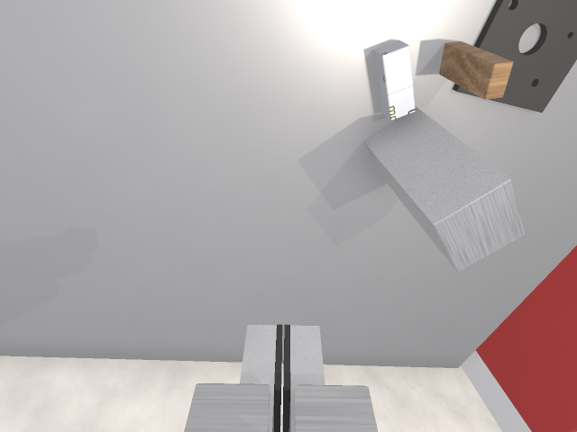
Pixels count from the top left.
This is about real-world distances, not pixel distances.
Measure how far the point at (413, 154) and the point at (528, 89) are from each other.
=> 6.7 in
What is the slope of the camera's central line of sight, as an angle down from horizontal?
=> 52°
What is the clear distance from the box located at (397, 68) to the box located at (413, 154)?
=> 0.4 in
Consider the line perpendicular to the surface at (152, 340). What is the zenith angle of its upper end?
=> 0°
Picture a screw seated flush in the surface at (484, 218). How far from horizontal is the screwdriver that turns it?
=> 90°
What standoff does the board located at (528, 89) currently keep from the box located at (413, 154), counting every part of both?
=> 1.6 in
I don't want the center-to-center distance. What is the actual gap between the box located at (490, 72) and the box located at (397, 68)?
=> 1.5 in
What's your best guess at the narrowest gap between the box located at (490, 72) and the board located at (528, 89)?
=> 0.3 in
